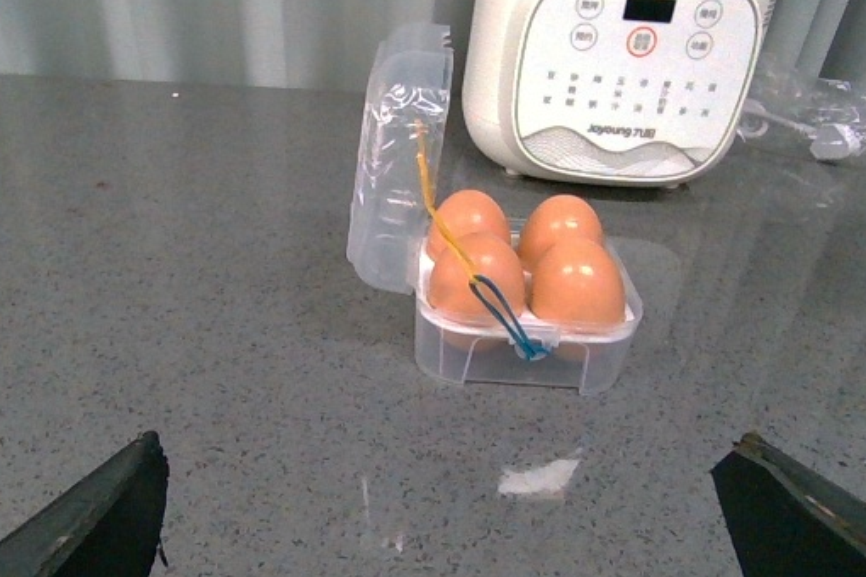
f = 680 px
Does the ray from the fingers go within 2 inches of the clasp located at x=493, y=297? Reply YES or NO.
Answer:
NO
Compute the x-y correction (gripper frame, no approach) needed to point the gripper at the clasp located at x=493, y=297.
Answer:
3.7 centimetres right and 6.4 centimetres down
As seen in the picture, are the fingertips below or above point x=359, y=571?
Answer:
above
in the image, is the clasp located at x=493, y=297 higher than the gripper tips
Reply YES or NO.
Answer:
YES
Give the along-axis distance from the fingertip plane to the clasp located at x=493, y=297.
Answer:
around 16.8 centimetres
